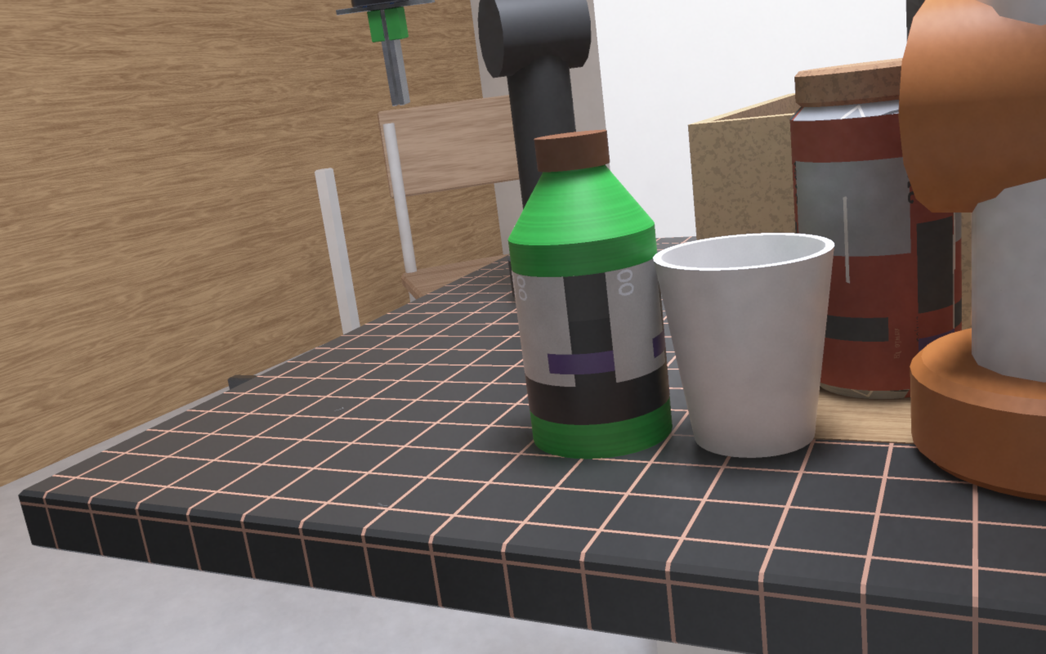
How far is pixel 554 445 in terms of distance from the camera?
1.285 ft

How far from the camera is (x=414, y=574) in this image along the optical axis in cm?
34.1

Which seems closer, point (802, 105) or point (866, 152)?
point (866, 152)

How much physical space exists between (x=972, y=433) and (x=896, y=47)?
793 mm

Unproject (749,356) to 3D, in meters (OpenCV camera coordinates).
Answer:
(0.085, 0.011, 0.348)

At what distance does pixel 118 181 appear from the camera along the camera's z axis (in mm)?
2811

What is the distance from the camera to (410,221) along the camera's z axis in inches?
160.77

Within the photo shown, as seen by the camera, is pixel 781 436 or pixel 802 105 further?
pixel 802 105

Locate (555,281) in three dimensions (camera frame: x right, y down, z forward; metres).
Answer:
(0.013, -0.018, 0.368)

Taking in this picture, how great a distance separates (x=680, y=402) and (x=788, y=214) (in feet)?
0.417

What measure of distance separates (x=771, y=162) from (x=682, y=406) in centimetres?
14.6

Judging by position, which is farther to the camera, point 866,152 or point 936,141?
point 866,152

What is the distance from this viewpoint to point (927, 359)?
346 mm

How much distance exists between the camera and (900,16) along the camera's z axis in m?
0.979

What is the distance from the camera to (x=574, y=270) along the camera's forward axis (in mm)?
364

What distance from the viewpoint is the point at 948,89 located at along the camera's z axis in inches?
11.75

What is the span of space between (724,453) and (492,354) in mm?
213
